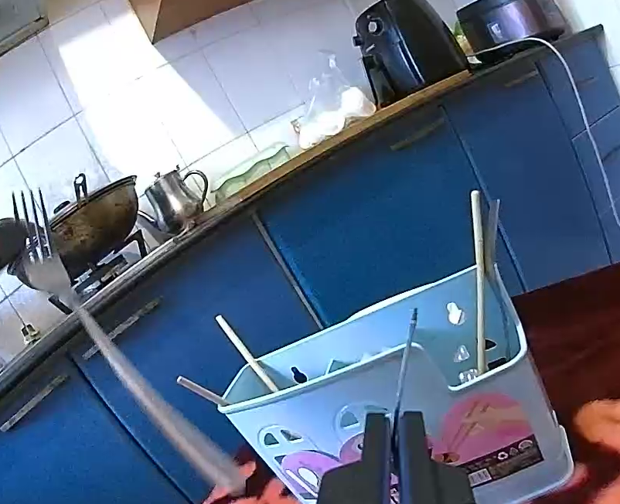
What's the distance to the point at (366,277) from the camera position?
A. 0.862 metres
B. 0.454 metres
A.
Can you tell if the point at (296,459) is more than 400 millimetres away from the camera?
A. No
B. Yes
A.
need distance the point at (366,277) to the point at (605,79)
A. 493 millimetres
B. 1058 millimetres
B.
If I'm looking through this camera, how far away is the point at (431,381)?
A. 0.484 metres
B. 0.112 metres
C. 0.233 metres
C.
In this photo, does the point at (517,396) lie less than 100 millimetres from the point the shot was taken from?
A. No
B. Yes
A.
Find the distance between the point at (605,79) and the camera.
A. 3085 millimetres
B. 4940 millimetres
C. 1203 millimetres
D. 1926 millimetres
C.
